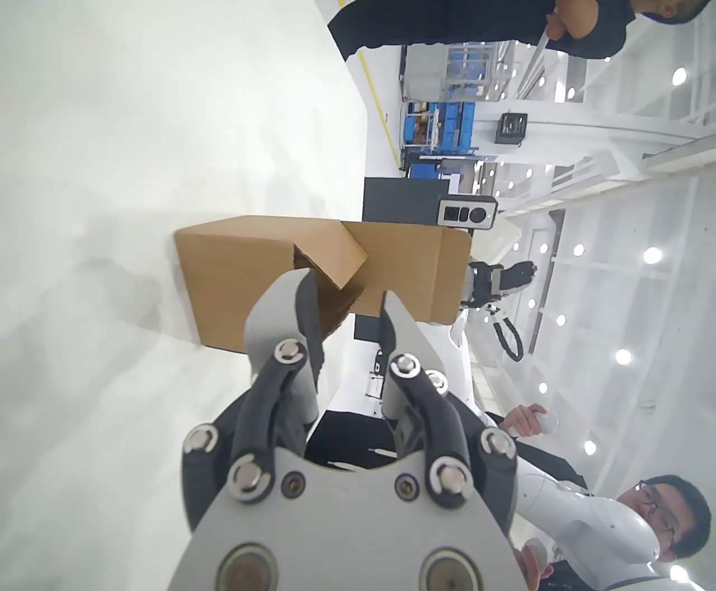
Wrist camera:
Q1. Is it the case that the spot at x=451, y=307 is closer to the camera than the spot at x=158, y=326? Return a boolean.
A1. false

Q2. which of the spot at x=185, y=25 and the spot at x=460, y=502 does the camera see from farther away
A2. the spot at x=185, y=25

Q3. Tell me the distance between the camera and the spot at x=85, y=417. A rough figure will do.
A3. 123 mm

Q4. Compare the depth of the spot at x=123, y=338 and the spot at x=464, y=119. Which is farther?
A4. the spot at x=464, y=119

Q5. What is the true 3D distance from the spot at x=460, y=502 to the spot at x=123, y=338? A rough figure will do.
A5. 170 mm

